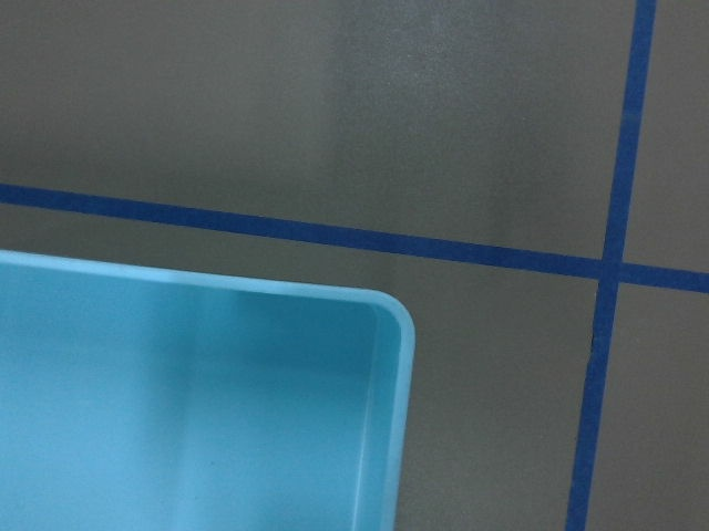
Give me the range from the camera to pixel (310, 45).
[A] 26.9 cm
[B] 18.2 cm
[A]
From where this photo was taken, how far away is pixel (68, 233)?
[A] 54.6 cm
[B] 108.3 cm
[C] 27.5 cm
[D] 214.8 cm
[C]
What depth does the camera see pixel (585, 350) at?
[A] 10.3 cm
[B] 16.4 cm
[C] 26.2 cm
[C]
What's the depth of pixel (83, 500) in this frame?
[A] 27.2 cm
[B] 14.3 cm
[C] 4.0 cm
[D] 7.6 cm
[A]
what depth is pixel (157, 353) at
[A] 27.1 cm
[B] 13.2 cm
[A]
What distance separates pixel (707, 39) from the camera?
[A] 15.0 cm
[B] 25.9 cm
[B]
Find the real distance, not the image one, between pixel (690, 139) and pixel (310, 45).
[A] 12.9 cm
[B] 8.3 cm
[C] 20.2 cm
[C]
